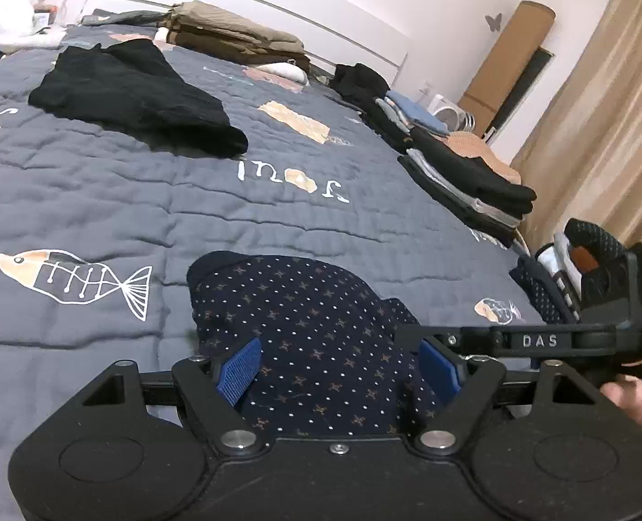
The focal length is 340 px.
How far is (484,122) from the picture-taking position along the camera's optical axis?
1773 mm

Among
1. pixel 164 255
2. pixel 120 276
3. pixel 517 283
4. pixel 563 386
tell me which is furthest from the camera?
pixel 517 283

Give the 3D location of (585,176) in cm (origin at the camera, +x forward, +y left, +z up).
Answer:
(120.9, -124.2, 39.8)

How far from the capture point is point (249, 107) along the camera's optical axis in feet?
2.427

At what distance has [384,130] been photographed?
1167mm

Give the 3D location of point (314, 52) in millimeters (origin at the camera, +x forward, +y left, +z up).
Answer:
(1500, 46, 1057)

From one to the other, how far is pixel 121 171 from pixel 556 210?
1.721m

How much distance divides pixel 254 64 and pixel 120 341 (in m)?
1.341

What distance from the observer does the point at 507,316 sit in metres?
0.480

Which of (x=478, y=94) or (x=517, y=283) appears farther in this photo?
(x=478, y=94)

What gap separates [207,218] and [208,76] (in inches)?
27.84

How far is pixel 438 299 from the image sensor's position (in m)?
0.434

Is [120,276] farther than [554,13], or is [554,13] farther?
[554,13]

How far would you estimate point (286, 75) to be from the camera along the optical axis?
128.2cm

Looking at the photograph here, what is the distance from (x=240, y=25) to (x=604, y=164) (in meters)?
1.703

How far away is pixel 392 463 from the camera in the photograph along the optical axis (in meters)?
0.050

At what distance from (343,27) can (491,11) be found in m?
1.111

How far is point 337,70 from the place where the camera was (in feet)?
5.160

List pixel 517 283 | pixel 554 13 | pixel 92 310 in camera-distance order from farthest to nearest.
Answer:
pixel 554 13
pixel 517 283
pixel 92 310

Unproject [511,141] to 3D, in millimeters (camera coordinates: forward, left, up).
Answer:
(1685, -1112, 708)

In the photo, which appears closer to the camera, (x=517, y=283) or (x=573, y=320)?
(x=573, y=320)

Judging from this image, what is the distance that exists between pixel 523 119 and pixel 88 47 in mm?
2094

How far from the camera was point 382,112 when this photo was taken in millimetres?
1201
